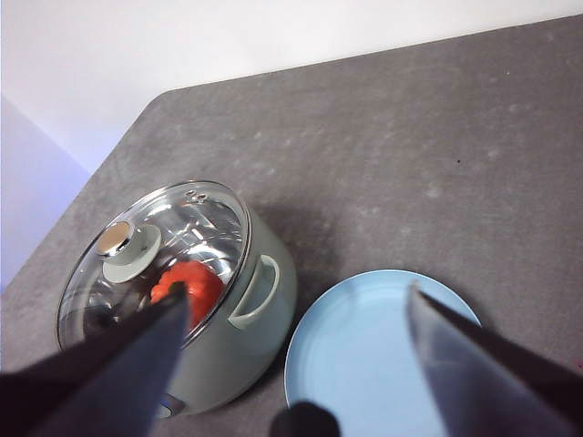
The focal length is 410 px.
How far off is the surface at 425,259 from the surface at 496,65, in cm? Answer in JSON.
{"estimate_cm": 34.2}

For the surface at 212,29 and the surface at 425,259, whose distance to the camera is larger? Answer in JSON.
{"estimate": "surface at 212,29"}

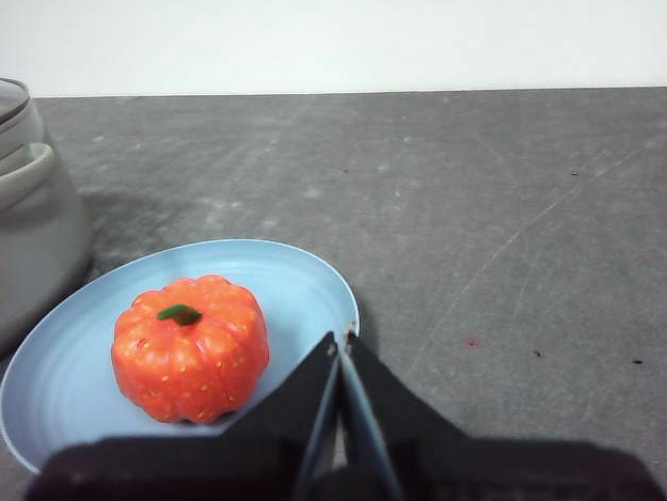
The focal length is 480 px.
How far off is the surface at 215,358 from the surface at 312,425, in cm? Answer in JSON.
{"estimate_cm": 16.2}

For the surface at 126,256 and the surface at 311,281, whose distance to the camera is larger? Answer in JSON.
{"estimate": "surface at 126,256"}

